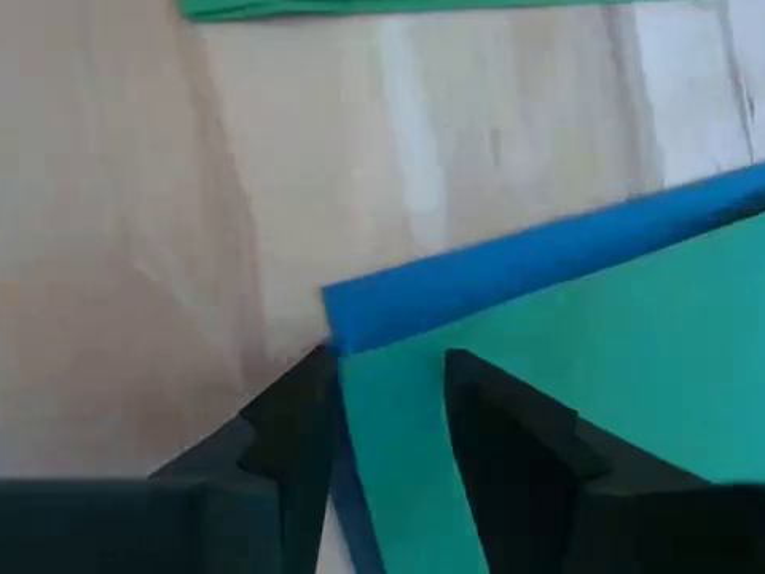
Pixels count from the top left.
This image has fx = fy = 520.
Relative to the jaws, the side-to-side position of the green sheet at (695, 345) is 89 mm to the right.
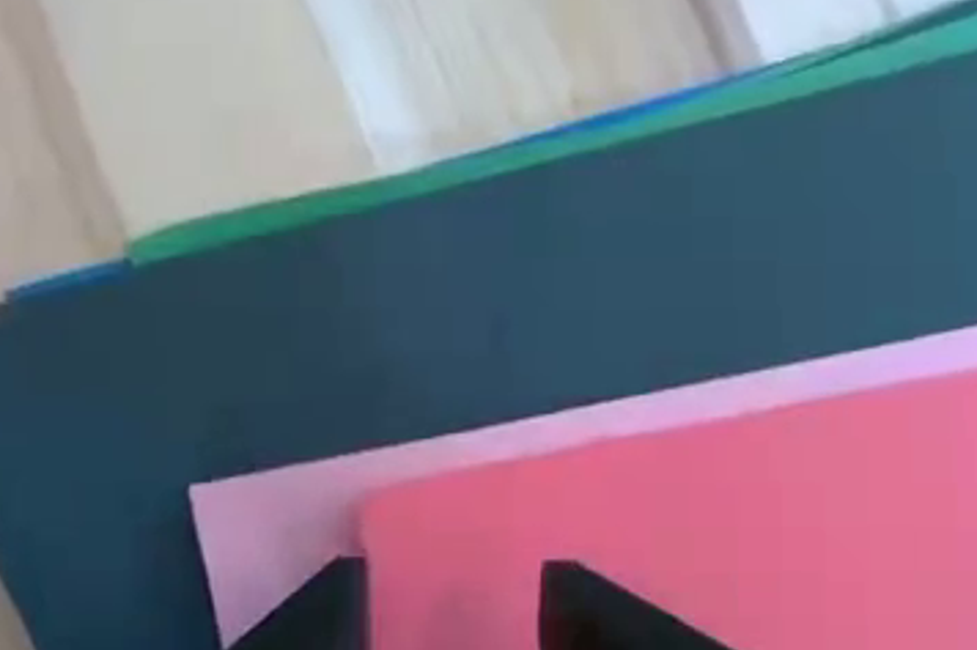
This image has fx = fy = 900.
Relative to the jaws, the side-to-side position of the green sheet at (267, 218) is 27 mm to the left.
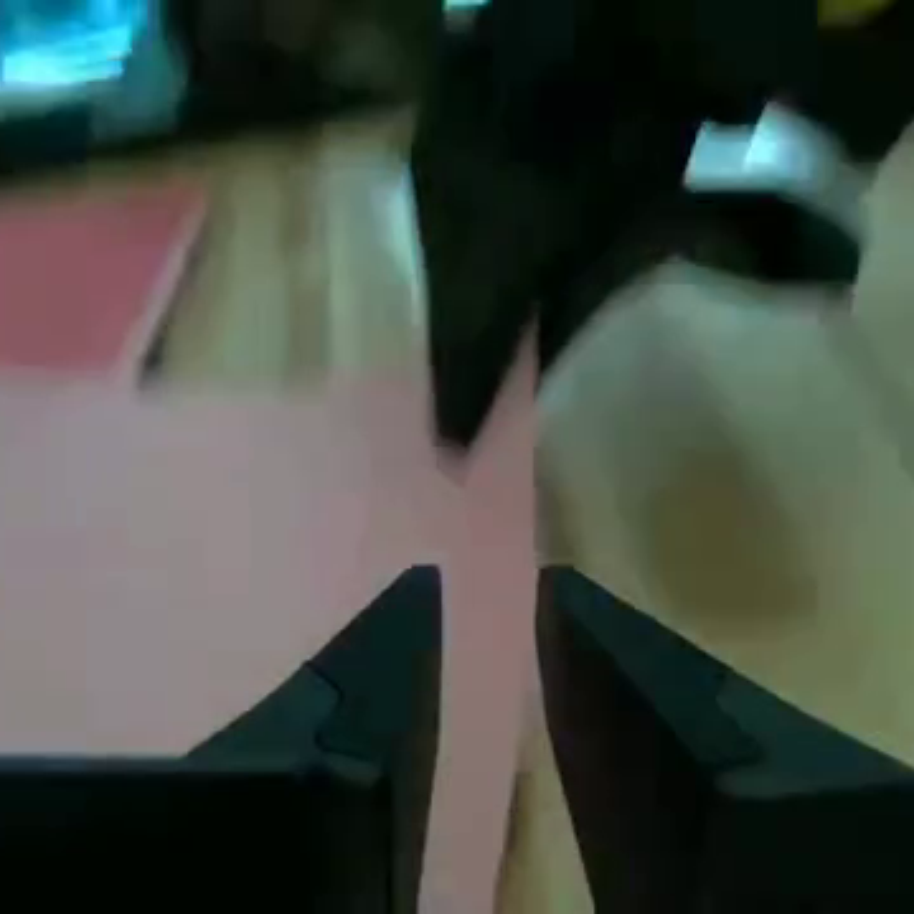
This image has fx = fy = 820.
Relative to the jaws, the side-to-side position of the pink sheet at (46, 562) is 138 mm to the left.
